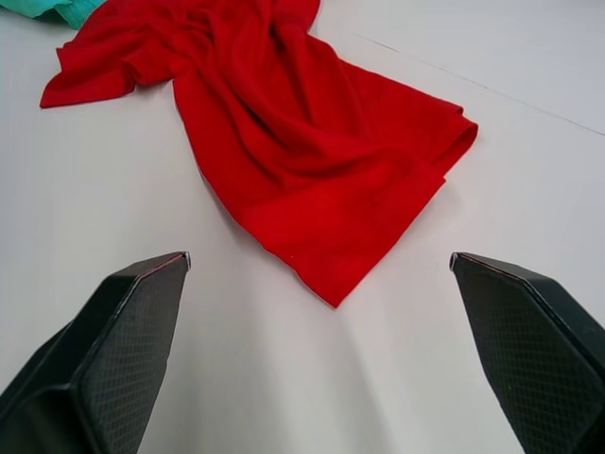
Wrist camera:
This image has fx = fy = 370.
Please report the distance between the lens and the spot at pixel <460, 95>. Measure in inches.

11.1 in

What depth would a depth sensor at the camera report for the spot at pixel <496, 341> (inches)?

3.2 in

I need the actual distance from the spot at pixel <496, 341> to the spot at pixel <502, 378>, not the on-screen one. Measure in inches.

0.3 in

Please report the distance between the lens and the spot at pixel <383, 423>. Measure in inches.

6.2 in

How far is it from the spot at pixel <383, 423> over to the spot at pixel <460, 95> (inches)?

9.4 in

